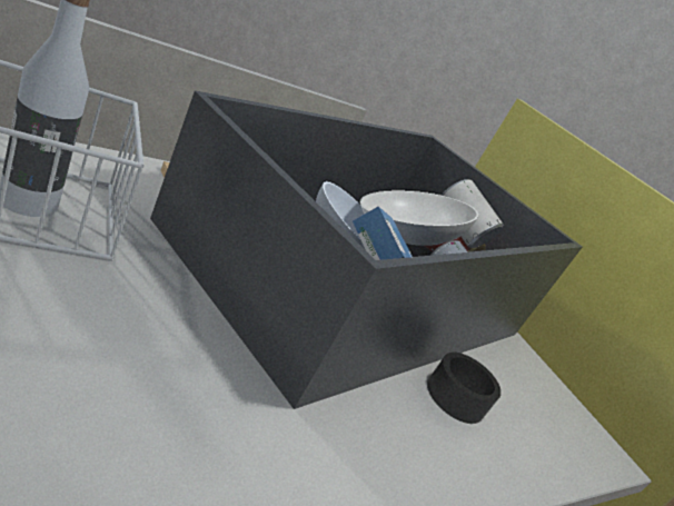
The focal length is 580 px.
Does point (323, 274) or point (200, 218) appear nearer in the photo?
point (323, 274)

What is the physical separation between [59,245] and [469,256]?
0.539 m

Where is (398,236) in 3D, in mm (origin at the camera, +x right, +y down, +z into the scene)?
(85, -23, 792)

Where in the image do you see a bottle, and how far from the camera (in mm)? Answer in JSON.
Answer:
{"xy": [49, 110], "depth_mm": 712}

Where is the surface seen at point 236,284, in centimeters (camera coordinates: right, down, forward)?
(-13.3, 4.1, 76.9)

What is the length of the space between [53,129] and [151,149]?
743mm

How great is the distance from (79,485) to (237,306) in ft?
1.005

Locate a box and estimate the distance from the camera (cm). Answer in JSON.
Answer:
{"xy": [380, 236], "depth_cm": 75.9}

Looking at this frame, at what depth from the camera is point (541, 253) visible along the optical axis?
3.012 ft

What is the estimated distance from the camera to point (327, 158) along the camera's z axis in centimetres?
106.4

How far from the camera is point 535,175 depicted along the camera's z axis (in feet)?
4.380

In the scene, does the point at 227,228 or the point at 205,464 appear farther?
the point at 227,228

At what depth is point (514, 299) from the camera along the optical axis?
989 mm

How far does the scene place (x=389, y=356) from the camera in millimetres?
791

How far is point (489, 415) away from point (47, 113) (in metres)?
0.740

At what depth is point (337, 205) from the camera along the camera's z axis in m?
0.935

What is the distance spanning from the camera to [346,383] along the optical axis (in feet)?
2.476

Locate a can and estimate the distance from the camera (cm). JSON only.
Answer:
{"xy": [486, 215], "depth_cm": 103.4}

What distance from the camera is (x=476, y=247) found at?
1.090 m
